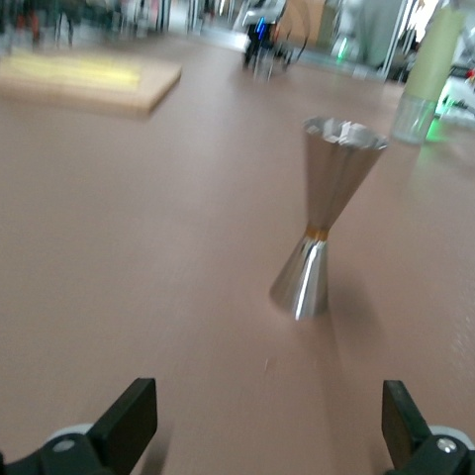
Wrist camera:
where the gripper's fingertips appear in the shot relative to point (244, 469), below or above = Above
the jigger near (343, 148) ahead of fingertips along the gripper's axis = 3 cm
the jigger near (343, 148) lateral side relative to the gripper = Right
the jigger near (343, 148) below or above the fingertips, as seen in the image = Above
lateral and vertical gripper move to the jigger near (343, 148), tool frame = Right: 3 cm; up: 11 cm
